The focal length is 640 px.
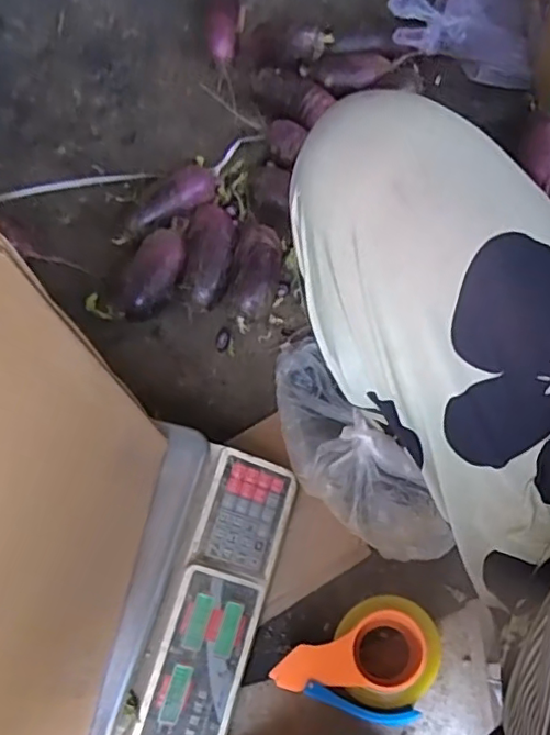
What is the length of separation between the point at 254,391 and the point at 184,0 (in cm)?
62.9

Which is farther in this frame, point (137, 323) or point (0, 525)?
point (137, 323)

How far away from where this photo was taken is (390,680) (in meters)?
0.639

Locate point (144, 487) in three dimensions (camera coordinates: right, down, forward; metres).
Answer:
(-0.122, 0.119, 0.634)

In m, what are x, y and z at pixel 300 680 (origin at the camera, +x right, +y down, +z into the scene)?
(0.025, 0.315, 0.609)

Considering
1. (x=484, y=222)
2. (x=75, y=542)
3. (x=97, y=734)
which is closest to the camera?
(x=484, y=222)

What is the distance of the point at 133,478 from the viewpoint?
617mm

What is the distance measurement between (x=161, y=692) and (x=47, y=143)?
2.488 ft

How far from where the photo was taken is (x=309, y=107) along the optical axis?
0.930 m

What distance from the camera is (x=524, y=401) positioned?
13.76 inches

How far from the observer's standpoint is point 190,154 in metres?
0.990

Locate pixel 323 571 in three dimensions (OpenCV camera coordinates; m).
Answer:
(0.056, 0.235, 0.709)

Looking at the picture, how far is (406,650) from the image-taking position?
65.6cm

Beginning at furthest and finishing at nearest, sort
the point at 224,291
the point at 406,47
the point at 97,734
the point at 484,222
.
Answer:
the point at 406,47 → the point at 224,291 → the point at 97,734 → the point at 484,222

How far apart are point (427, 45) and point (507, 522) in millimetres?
784

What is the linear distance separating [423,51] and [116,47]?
1.463ft

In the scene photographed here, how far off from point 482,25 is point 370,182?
766mm

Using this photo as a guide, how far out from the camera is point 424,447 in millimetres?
405

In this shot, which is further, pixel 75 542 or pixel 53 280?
pixel 53 280

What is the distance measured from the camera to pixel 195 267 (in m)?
0.840

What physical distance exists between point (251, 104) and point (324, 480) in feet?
2.037

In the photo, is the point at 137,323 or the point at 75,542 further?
the point at 137,323

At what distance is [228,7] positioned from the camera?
1.025 m
